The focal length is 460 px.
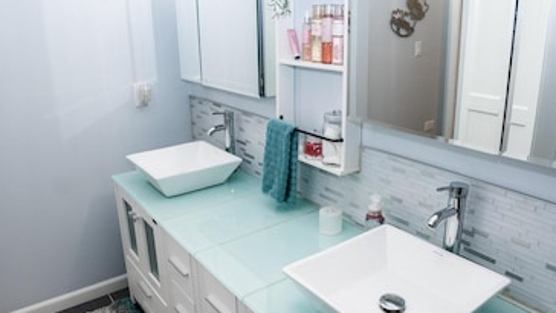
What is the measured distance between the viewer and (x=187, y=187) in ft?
7.10

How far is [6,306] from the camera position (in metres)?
2.49

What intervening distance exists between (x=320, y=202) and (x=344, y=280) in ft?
1.96

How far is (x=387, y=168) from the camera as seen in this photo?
161cm

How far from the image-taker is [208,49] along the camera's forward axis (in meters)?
2.36

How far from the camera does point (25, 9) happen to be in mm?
2198

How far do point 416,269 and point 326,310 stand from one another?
38 centimetres

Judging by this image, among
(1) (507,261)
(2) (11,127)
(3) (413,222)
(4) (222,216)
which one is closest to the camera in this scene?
(1) (507,261)

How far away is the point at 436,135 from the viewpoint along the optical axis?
4.45ft

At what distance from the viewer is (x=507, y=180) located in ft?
4.10

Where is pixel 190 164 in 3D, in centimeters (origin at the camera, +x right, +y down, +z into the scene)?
(-48, 4, 253)

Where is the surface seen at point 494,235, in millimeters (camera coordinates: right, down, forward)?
(627, 229, 1310)

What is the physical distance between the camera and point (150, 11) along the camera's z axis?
252 cm

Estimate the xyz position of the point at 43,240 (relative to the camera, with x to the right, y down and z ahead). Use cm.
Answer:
(-125, 45, 251)

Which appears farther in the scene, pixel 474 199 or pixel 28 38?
pixel 28 38

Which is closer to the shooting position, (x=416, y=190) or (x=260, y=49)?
(x=416, y=190)

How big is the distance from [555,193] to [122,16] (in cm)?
217

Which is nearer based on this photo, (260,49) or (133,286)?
(260,49)

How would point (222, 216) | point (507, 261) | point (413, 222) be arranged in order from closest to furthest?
point (507, 261), point (413, 222), point (222, 216)

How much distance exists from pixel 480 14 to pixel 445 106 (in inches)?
10.6

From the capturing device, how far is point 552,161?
1099 millimetres

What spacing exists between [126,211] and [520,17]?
197 centimetres

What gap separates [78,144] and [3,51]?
57cm
